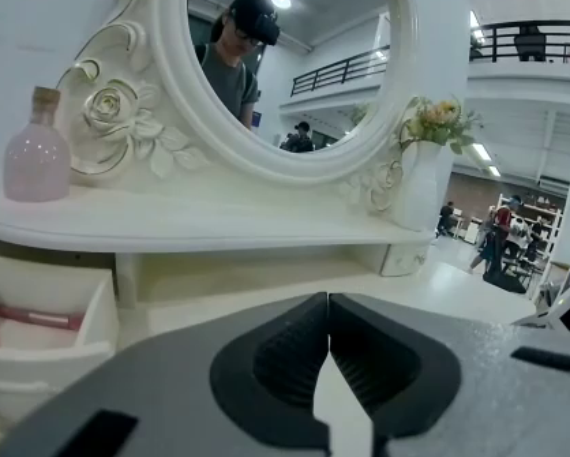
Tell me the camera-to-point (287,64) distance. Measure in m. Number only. 3.750
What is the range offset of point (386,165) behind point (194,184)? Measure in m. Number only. 0.142
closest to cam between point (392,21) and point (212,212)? point (212,212)
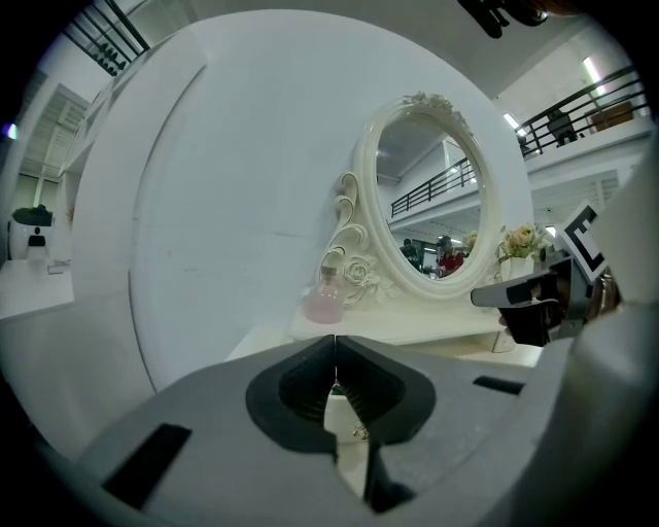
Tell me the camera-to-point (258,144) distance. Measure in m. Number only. 0.364
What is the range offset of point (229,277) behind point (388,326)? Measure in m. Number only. 0.083
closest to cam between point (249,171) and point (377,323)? point (377,323)
